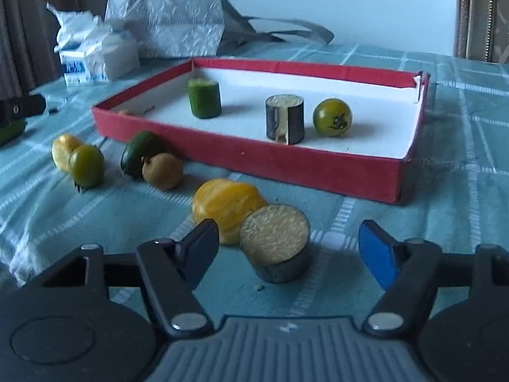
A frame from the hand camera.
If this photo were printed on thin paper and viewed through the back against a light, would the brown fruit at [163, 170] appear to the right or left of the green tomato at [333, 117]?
right
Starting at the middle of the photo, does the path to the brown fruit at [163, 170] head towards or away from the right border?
away from
